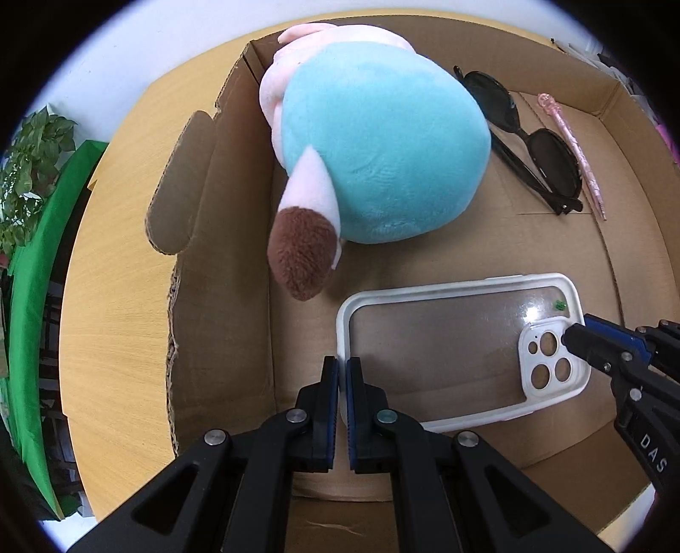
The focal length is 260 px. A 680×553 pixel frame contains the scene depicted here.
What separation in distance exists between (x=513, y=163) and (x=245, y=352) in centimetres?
22.4

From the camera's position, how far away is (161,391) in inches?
6.29

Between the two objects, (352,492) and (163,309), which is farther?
(163,309)

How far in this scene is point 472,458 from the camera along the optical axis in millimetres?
56

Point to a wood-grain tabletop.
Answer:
[115, 340]

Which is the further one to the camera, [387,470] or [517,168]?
[517,168]

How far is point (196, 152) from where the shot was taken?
0.094m

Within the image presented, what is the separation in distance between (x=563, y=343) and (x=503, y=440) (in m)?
0.068

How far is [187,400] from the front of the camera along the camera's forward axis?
0.080 m

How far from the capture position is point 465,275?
0.143 metres

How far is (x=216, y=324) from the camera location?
0.105 m

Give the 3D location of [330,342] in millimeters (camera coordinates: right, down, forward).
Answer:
(-7, 27, 144)

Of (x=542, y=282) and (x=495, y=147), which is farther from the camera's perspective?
(x=495, y=147)

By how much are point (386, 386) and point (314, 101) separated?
5.34 inches

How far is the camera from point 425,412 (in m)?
0.127

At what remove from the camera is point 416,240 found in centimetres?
15.1

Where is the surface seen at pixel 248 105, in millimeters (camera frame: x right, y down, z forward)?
(-64, -128, 136)
